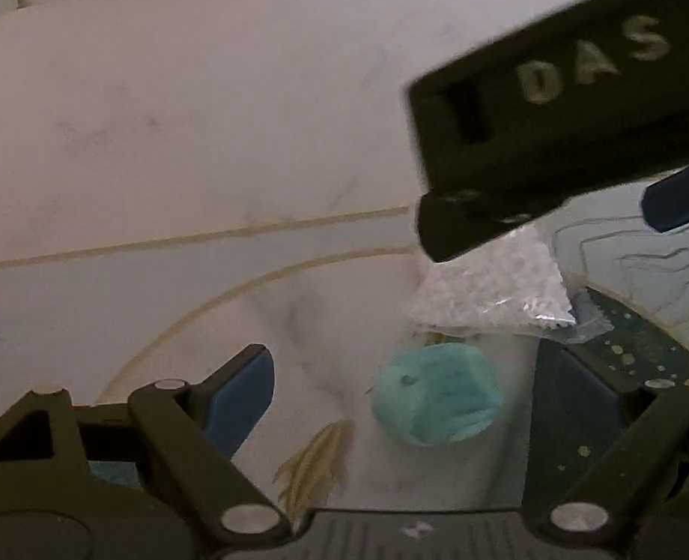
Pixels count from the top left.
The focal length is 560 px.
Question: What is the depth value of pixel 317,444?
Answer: 6.7 inches.

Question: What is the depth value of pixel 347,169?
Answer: 9.7 inches.

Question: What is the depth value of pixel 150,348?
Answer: 7.5 inches.

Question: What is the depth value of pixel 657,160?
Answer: 2.8 inches.

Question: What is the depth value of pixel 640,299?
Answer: 7.7 inches.

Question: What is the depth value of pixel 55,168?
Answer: 10.0 inches.

